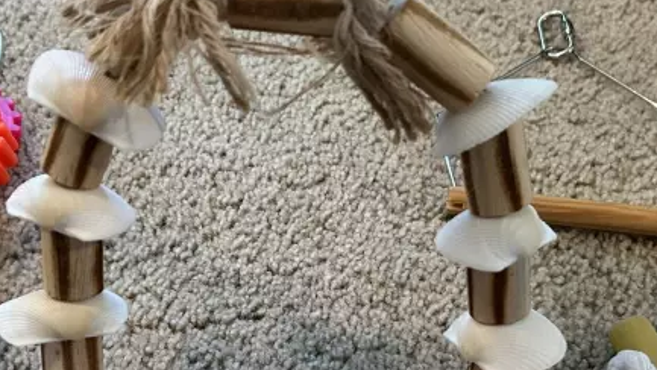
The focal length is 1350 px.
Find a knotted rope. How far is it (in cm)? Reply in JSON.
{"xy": [196, 8], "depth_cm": 35.2}
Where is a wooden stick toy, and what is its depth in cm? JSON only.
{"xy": [389, 78], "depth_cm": 35.6}
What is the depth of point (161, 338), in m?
0.467
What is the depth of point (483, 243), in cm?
38.0
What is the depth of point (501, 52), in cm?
57.9
